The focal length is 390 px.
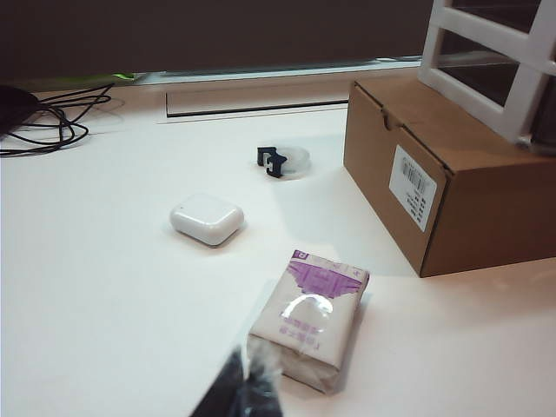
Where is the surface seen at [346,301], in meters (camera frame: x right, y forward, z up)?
(0.036, 0.232, -0.054)

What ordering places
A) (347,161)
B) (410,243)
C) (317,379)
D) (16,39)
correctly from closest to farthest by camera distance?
(317,379), (410,243), (347,161), (16,39)

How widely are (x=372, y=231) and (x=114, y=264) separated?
0.207 meters

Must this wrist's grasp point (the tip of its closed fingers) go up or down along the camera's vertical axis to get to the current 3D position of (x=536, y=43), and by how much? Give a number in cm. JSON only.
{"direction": "up", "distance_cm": 13.9}

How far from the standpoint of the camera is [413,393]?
0.220m

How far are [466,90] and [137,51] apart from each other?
19.26 inches

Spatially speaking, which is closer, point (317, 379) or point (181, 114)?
point (317, 379)

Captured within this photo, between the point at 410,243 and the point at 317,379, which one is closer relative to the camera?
the point at 317,379

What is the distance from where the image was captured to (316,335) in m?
0.213

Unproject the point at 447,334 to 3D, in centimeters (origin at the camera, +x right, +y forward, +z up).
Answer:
(10.3, 25.2, -8.0)

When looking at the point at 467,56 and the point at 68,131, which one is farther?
the point at 68,131

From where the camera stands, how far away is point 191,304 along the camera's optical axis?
10.58 inches

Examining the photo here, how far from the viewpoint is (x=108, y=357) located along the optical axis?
0.772 ft

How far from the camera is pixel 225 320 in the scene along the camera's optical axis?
259mm

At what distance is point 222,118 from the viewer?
0.518 meters

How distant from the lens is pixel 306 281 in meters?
0.242

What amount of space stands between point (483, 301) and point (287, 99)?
0.399m

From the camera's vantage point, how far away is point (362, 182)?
376mm

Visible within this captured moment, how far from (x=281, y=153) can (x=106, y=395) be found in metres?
0.279

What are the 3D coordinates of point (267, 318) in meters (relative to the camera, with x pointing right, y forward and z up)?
(-0.010, 0.221, -0.061)

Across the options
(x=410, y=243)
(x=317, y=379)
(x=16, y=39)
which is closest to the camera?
(x=317, y=379)

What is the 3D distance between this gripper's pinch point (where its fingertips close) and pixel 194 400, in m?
0.144

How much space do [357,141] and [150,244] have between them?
0.687ft

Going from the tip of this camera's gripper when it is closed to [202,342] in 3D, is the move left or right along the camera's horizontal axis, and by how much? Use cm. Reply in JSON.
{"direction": "left", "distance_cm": 4.2}

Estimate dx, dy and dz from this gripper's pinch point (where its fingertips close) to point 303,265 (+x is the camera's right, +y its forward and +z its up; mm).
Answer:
(21, 157, 2)

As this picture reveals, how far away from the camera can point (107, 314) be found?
26.1cm

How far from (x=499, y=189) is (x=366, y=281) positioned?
0.109 m
